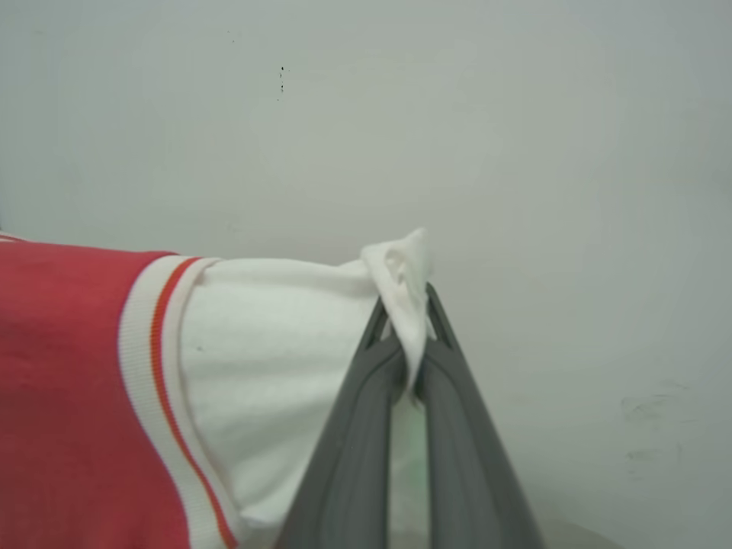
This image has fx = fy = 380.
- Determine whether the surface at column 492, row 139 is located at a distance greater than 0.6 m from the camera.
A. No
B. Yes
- A
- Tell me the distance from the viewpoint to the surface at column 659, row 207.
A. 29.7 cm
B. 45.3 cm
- B
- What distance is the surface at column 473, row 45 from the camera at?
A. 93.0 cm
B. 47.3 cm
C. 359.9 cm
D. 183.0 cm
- B
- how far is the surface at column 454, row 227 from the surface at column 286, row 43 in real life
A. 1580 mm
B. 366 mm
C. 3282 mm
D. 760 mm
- B
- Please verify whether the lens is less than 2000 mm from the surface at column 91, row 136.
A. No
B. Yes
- B
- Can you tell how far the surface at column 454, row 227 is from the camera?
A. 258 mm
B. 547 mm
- B
